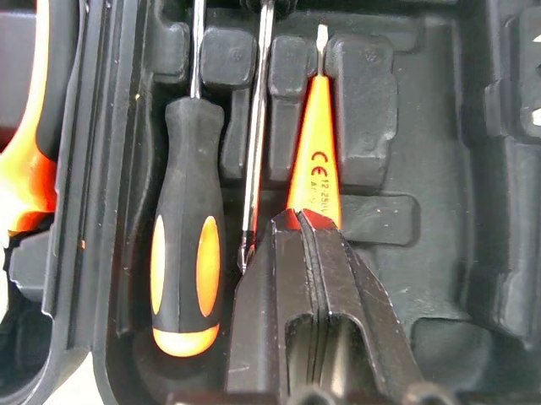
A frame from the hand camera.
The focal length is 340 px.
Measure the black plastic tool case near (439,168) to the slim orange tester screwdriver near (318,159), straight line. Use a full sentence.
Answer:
The 3D distance between the black plastic tool case near (439,168) and the slim orange tester screwdriver near (318,159) comes to 4.8 cm.
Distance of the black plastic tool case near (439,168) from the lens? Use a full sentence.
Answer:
The depth of the black plastic tool case near (439,168) is 11.9 cm.
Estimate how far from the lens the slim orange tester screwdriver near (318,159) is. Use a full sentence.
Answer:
The distance between the lens and the slim orange tester screwdriver near (318,159) is 10.5 cm.
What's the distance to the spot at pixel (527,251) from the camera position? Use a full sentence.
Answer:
From the lens, the spot at pixel (527,251) is about 10.0 cm away.
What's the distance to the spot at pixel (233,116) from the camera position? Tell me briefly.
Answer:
The depth of the spot at pixel (233,116) is 10.9 cm.
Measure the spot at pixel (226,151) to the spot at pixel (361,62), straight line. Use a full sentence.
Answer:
The distance of the spot at pixel (226,151) from the spot at pixel (361,62) is about 5.2 cm.
